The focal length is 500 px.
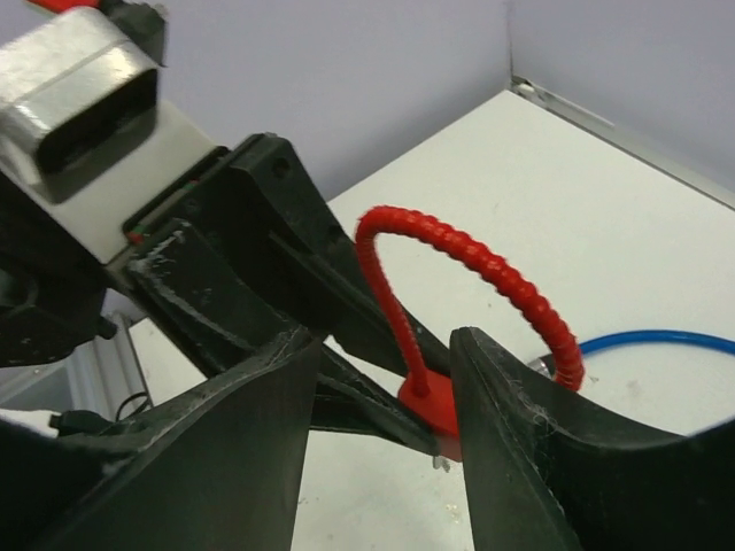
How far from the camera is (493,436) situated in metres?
0.09

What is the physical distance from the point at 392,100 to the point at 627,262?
419 millimetres

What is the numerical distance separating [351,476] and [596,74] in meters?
0.63

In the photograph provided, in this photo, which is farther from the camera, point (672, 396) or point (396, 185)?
point (396, 185)

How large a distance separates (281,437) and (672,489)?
0.08m

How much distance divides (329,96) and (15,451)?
723mm

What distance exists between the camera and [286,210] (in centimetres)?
18.1

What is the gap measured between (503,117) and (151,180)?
707 mm

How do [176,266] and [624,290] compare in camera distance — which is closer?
[176,266]

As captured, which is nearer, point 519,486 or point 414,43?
point 519,486

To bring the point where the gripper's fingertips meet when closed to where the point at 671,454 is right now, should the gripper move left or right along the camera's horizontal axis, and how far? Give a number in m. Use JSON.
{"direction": "right", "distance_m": 0.021}

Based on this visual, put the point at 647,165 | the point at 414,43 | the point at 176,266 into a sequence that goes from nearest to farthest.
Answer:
1. the point at 176,266
2. the point at 647,165
3. the point at 414,43

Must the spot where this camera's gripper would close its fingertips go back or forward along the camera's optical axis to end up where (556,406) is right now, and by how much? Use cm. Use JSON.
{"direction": "back", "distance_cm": 6.6}

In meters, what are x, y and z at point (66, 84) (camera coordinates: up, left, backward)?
(0.048, 0.075, -0.127)

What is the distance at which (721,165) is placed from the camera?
0.59 meters

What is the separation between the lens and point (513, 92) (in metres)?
0.84

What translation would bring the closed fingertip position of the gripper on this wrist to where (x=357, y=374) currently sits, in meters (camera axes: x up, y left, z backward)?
(-0.017, 0.008, -0.029)

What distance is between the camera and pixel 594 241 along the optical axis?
1.957 ft

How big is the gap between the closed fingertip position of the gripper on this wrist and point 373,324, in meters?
0.04

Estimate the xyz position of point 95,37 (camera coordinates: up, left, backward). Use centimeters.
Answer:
(6.2, 7.1, -13.2)

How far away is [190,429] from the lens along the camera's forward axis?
7.4cm

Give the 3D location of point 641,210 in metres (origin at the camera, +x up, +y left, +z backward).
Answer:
(0.081, -0.343, -0.605)

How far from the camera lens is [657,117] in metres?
0.64

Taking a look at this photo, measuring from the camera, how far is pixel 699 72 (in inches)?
21.66

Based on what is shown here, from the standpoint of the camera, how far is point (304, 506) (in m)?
0.50

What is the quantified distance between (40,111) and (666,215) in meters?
0.65

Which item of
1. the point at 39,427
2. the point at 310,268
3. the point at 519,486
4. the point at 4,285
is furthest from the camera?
the point at 39,427
